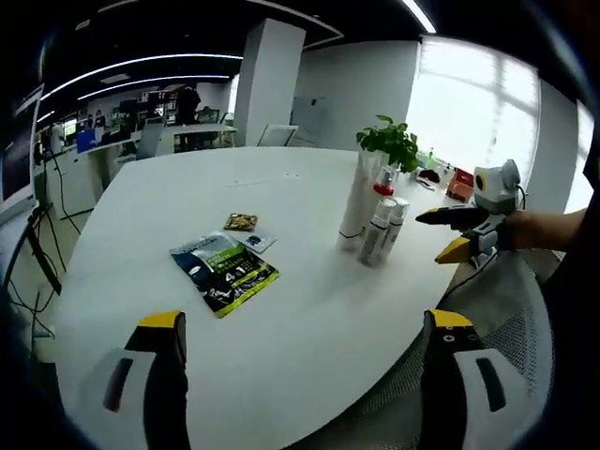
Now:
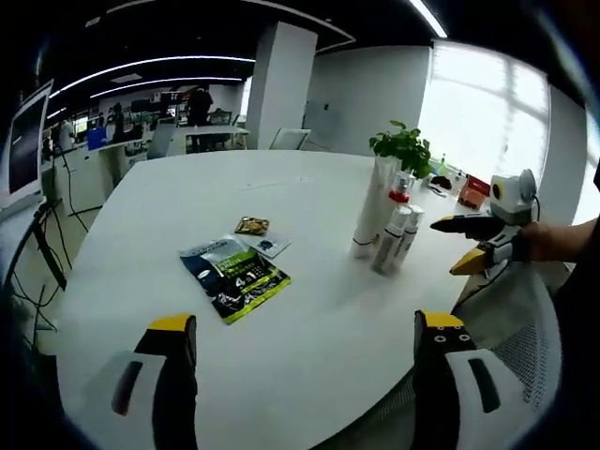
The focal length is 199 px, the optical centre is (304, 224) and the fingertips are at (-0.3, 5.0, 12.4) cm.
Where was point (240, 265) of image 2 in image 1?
[229, 260]
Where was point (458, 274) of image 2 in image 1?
[445, 262]
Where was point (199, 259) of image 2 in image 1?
[190, 255]
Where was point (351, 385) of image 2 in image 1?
[341, 376]
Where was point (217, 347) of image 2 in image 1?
[208, 341]
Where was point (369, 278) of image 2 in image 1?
[356, 270]
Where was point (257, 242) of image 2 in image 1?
[245, 237]
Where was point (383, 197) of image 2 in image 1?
[368, 190]
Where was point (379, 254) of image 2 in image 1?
[365, 246]
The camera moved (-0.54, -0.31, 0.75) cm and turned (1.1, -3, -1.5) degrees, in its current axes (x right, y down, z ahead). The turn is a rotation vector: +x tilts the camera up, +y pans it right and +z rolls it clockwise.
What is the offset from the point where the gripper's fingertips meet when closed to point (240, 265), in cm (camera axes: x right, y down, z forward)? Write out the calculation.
Match in image 1: (229, 260)
Lens distortion: small
With the camera's turn undone = (229, 260) rotated by (-1.1, 3, 1.5) degrees = (239, 261)
Shift in y = 261 − 265 = -4 px, too small to triangulate
Depth ≈ 29.6 cm
Right of the camera ≈ -10.1 cm
Down from the camera ≈ 6.4 cm
Offset = (right, down, depth) − fingertips = (-10.1, 6.4, 29.6) − (-0.3, 5.0, 12.4) = (-9.8, 1.4, 17.2) cm
If I closed now, would that point be between the fingertips? no
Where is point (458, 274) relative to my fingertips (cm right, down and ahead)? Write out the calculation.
Match in image 1: (445, 262)
Lens distortion: too large to triangulate
Depth ≈ 18.2 cm
Right of the camera ≈ 18.8 cm
Down from the camera ≈ 6.0 cm
Offset = (right, down, depth) − fingertips = (18.8, 6.0, 18.2) − (-0.3, 5.0, 12.4) = (19.1, 1.0, 5.8) cm
If I closed now, would that point be between the fingertips? no
